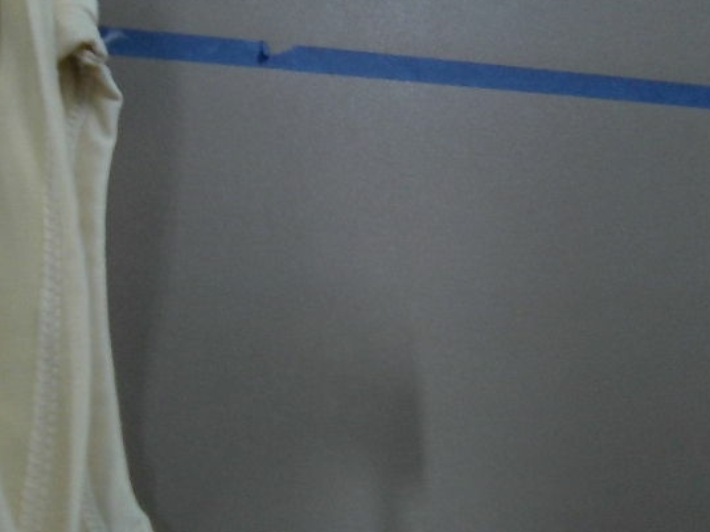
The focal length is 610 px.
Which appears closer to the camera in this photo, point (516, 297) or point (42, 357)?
point (42, 357)

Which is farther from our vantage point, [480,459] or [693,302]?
[693,302]

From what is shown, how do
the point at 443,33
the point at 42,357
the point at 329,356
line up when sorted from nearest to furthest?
the point at 42,357 → the point at 329,356 → the point at 443,33

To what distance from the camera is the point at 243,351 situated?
0.675ft

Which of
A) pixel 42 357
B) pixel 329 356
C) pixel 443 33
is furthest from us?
pixel 443 33

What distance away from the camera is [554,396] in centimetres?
22.4

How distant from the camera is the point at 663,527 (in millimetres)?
224

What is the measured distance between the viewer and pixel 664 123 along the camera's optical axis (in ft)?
0.83

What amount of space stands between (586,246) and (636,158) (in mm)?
44

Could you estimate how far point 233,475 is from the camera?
0.652 ft

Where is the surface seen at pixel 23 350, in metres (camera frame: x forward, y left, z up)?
(0.187, 0.102, -0.026)

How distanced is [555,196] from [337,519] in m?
0.14

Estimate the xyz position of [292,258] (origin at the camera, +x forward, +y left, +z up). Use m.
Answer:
(0.214, 0.022, 0.003)

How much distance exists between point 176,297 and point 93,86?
0.252ft

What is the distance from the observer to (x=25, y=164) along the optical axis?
0.640 feet

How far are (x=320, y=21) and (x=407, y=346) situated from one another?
12.4cm

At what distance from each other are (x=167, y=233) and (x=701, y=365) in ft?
0.68

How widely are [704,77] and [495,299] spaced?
13.7 centimetres

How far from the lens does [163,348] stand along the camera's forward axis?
0.20m

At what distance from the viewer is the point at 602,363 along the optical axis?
230 millimetres

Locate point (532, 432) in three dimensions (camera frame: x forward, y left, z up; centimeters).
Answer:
(22.0, -6.4, -6.0)

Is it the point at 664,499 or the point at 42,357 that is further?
the point at 664,499

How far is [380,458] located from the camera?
208 millimetres
